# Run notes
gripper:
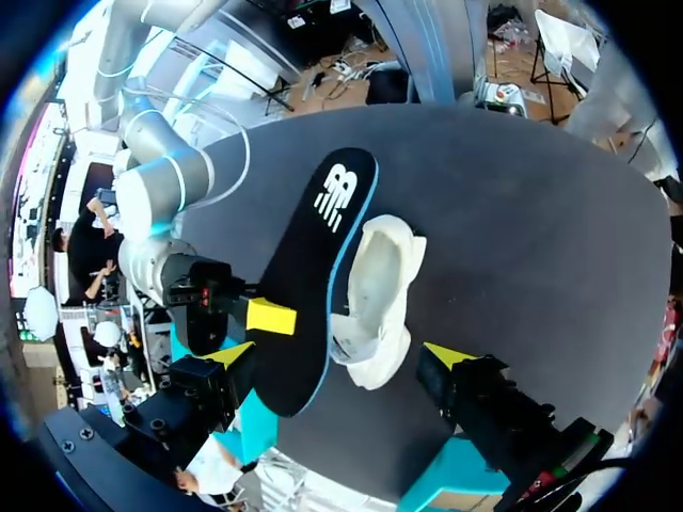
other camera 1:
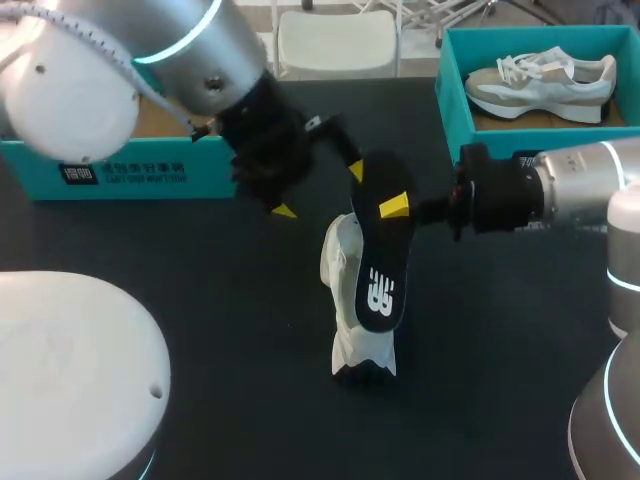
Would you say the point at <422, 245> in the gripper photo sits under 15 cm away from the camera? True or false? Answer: false
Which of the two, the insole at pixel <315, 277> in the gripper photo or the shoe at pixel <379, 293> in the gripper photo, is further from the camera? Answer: the shoe
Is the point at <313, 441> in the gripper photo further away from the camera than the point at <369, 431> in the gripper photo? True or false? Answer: true
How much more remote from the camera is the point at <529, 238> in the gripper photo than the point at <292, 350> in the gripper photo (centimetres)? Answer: about 9.3 cm
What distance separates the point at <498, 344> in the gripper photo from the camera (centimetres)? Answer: about 29.0 cm
